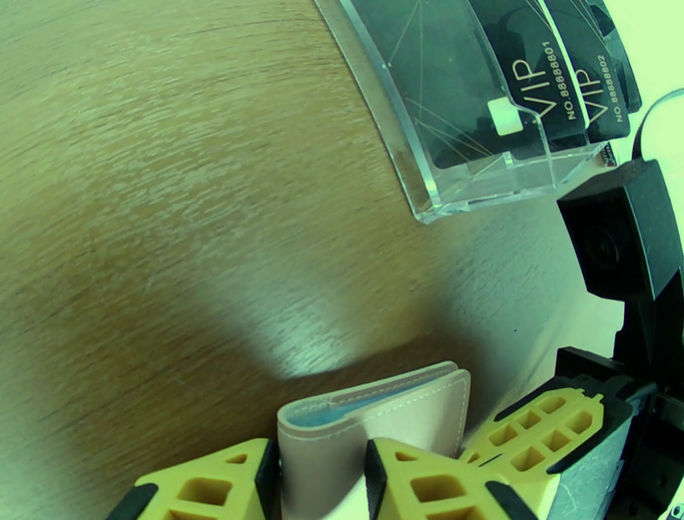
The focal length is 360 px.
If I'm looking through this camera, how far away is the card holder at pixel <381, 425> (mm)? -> 91
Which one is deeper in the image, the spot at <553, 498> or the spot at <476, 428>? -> spot at <476, 428>
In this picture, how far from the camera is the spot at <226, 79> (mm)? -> 78
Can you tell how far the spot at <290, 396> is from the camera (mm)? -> 94
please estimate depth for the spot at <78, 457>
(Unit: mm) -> 62
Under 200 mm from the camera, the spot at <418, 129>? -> Yes.
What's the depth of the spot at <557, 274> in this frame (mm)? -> 191
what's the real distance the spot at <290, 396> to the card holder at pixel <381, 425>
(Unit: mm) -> 26
